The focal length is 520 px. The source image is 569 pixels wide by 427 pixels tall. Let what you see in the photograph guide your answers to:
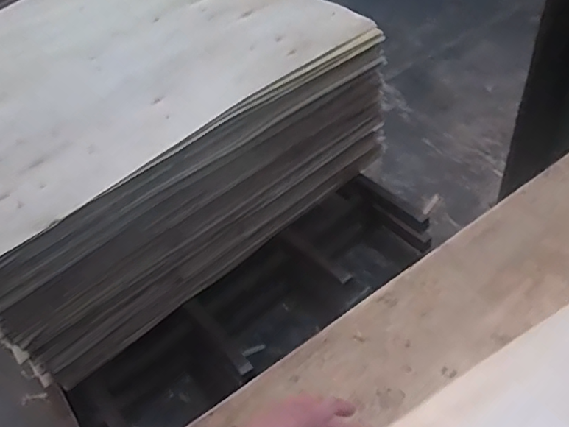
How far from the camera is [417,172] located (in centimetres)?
226.1

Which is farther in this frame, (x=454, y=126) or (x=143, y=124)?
(x=454, y=126)

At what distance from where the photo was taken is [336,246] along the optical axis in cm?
185.8

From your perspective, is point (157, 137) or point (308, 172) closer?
point (157, 137)

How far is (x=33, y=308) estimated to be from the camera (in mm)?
1166

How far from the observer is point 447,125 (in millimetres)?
2436

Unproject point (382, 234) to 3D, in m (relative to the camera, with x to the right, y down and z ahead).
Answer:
(0.379, 0.080, 2.032)

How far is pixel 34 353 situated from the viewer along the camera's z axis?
1.239m

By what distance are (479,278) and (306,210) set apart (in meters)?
0.975

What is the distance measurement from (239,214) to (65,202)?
481 mm

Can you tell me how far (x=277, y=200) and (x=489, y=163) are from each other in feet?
3.491

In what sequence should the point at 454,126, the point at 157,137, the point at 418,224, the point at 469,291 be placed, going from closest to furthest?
the point at 469,291 → the point at 157,137 → the point at 418,224 → the point at 454,126

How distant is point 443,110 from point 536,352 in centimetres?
207.4

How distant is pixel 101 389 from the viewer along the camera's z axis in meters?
1.572

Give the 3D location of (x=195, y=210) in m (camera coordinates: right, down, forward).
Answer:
(-0.236, -0.008, 1.376)

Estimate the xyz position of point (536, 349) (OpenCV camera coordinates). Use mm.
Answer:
(261, 140, 548)

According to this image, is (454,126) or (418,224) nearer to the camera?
(418,224)

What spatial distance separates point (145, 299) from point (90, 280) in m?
0.193

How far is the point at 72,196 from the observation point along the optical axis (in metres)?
1.220

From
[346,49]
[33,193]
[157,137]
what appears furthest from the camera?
[346,49]

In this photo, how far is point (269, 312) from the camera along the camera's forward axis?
179.5 centimetres

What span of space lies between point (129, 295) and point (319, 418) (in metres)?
0.965

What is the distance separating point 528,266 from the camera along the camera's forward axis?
2.473 feet
